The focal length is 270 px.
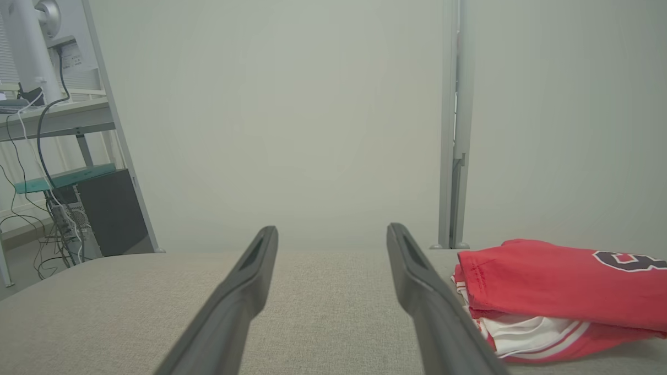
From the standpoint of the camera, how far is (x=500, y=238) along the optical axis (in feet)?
2.41

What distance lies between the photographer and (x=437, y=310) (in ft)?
0.22

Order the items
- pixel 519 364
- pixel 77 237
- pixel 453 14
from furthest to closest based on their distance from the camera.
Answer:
1. pixel 77 237
2. pixel 453 14
3. pixel 519 364

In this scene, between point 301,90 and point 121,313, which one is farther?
point 301,90

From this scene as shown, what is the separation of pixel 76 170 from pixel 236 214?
3.178 feet

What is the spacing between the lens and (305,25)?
69.9 centimetres

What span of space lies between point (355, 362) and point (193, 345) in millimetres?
250

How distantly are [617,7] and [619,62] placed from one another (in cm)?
11.5

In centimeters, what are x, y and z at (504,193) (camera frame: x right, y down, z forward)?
(44.4, 1.7, 71.0)

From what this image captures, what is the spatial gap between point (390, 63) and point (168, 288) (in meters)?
0.69

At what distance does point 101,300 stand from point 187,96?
0.56m

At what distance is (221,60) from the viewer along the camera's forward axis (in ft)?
2.42

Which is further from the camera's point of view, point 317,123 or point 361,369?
point 317,123

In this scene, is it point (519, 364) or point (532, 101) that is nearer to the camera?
point (519, 364)

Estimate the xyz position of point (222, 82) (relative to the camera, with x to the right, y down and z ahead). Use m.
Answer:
(-0.304, -0.283, 0.753)

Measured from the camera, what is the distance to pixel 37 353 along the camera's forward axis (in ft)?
1.04

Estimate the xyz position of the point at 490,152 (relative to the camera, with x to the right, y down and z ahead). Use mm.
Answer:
(397, -87, 699)

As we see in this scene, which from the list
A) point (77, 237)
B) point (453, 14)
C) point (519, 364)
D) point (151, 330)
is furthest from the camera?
point (77, 237)

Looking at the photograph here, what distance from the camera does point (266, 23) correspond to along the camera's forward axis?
2.318 feet

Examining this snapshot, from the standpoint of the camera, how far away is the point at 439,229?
2.478 feet

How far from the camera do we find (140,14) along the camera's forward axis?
0.73 metres

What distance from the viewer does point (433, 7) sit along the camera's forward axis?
0.66 meters

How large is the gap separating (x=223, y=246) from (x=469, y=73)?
0.84 m
